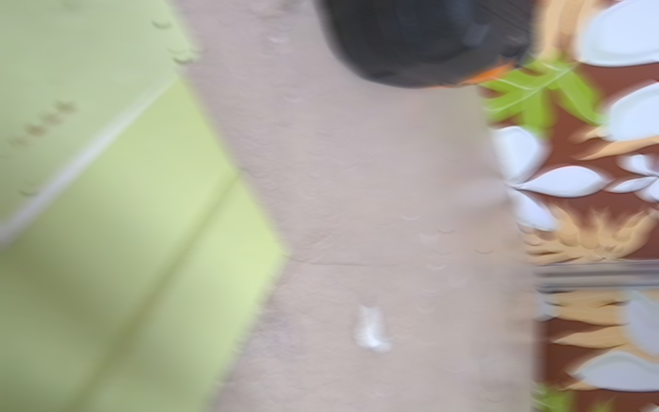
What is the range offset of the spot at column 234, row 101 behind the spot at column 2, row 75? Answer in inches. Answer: approximately 2.6 inches
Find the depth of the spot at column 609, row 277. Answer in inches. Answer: approximately 31.0 inches
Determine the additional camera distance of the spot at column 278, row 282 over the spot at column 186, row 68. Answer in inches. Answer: approximately 1.6 inches
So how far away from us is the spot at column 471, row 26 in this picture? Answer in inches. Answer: approximately 8.3 inches
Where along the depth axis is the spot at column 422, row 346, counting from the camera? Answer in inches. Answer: approximately 11.5 inches
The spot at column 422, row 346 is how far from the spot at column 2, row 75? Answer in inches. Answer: approximately 10.2 inches
